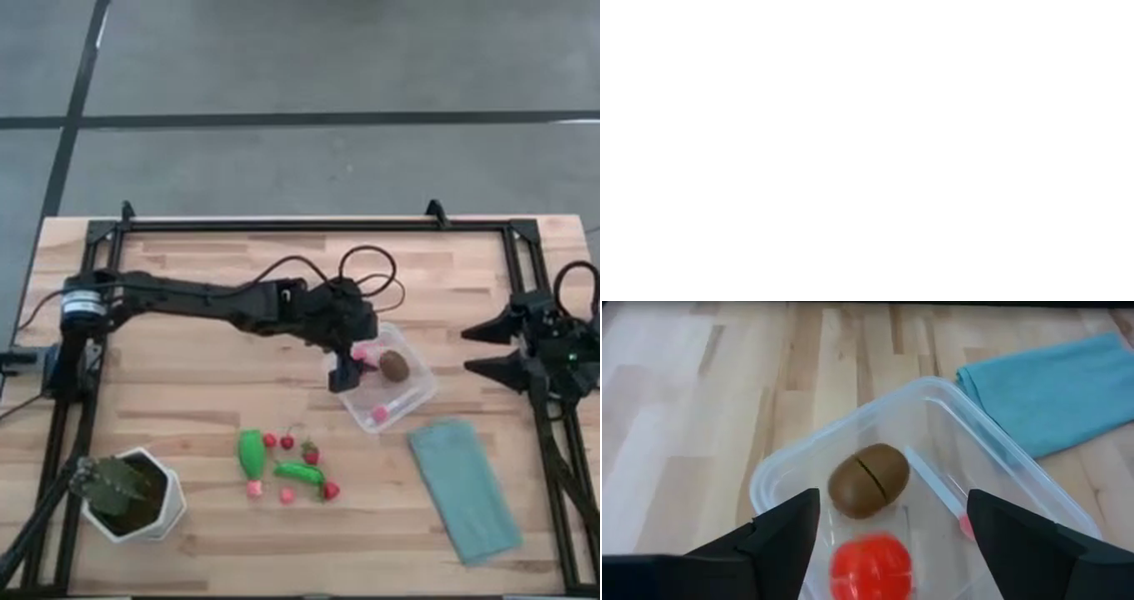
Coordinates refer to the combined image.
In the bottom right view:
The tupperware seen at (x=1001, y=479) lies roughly 17.5 cm from the fingertips.
